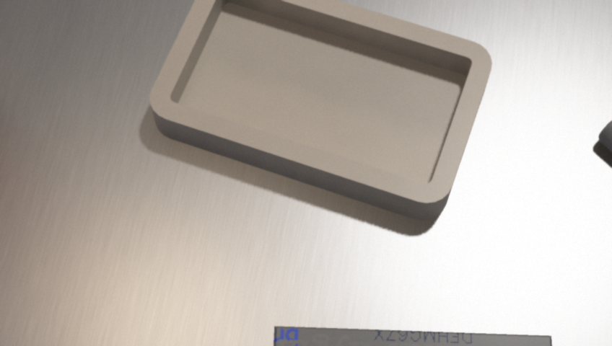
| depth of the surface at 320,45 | 39.9 cm |
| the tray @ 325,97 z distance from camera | 39.0 cm |
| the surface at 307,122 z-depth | 38.6 cm |
